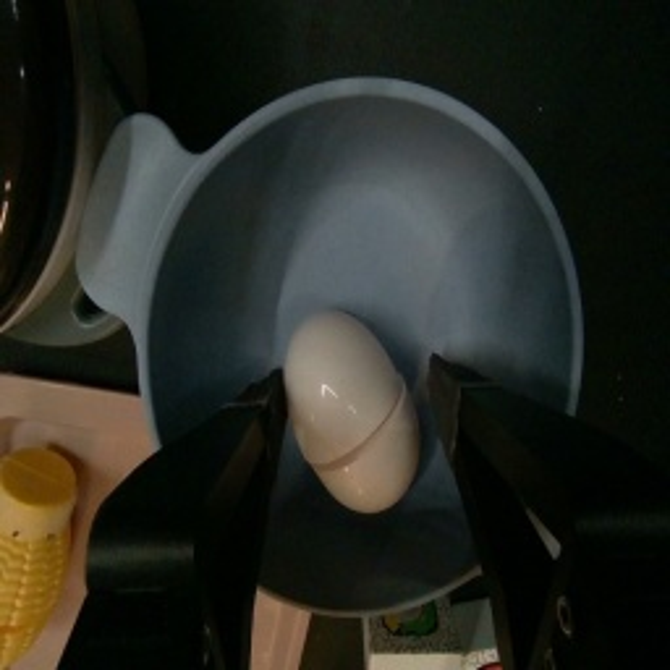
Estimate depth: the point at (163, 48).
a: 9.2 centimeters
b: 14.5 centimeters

b

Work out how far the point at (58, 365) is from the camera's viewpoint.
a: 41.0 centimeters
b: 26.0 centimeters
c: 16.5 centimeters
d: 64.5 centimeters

c

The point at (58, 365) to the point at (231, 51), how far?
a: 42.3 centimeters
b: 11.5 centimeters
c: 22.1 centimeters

b

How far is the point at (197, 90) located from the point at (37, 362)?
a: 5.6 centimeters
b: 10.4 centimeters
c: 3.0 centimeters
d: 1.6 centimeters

b

